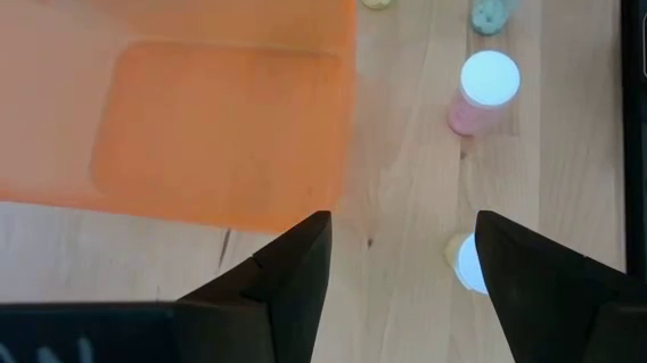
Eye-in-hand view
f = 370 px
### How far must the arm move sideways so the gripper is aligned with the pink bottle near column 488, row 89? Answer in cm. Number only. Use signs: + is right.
+4.4

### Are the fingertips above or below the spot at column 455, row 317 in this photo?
above

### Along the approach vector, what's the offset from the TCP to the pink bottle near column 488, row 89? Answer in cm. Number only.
7.3

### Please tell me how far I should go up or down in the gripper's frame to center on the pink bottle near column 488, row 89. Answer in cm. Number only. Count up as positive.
+3.2

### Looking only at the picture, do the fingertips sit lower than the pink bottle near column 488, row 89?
yes

